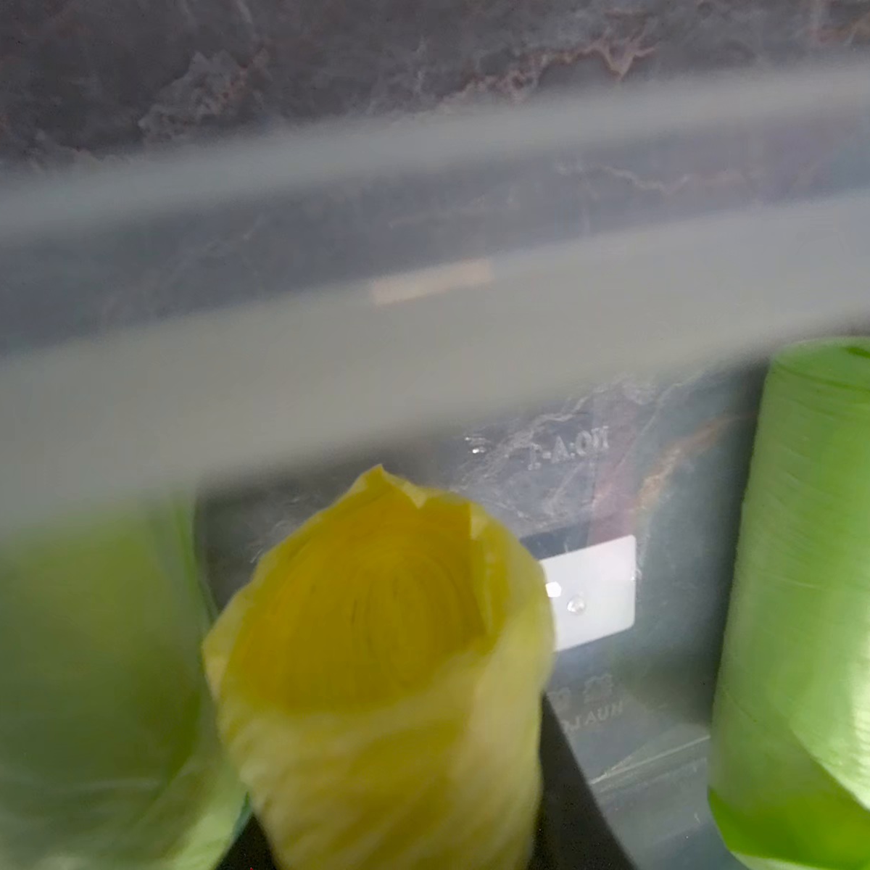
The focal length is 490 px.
Depth estimate for the white sticker, please.
Answer:
13.9 centimeters
Is the white sticker leftward or rightward of the gripper?
Answer:
Right
